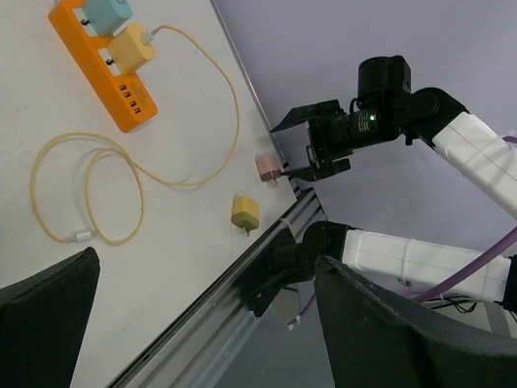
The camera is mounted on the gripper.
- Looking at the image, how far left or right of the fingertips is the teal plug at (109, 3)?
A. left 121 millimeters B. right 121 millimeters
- A.
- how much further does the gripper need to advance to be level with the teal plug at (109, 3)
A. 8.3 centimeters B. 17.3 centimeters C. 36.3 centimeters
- C.
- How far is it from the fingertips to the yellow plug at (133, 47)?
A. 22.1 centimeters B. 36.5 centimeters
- B.
